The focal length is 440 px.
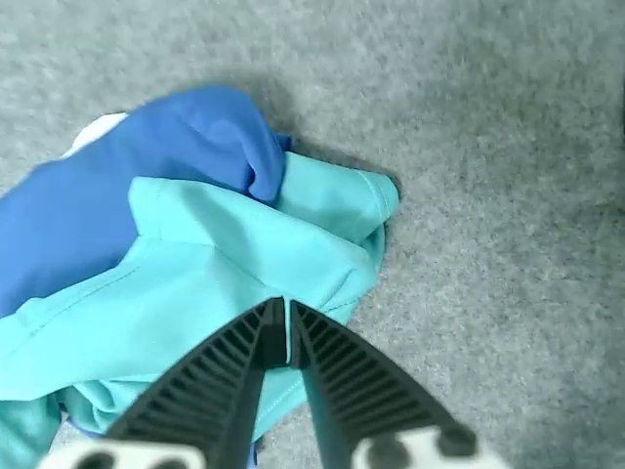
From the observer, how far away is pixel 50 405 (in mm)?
254

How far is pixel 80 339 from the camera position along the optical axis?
0.693 ft

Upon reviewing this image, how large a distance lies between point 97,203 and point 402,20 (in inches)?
8.22

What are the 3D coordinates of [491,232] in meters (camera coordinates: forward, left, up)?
(0.257, -0.105, 0.002)

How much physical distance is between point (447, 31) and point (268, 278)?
6.94 inches

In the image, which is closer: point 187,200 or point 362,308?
point 187,200

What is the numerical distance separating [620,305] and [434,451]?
8.96 inches

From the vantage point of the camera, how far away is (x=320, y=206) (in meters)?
0.248

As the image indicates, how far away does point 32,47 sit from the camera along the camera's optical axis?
323 mm

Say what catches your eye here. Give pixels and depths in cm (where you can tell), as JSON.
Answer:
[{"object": "blue shirt", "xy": [146, 195], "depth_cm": 22.8}, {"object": "small white cloth", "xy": [97, 126]}]

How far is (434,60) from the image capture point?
0.852 feet

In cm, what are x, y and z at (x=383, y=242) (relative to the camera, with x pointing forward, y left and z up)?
(26.4, -4.3, -0.4)

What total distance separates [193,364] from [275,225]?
0.453ft

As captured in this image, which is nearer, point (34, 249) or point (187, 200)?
point (187, 200)

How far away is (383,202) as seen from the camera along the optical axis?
0.251 meters

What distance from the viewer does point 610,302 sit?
0.804 feet

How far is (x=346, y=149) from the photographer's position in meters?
0.273

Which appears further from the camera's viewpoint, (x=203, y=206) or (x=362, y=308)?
(x=362, y=308)
